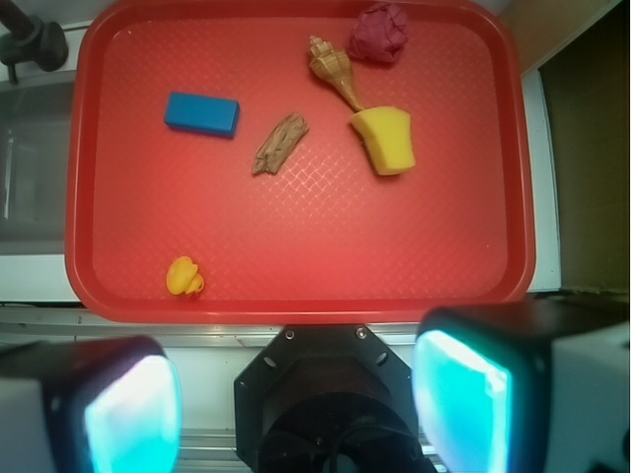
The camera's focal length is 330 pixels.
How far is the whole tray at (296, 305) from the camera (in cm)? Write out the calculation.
True span ~ 40.6 cm
Edge pixels: (69, 162), (526, 162)
Apparent span = 526 - 69 = 457 px
Distance = focal length * true span / apparent span = 330 * 40.6 / 457 = 29.3 cm
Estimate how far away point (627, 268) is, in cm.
24.3
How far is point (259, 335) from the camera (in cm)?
28.0
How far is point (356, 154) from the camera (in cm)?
29.0
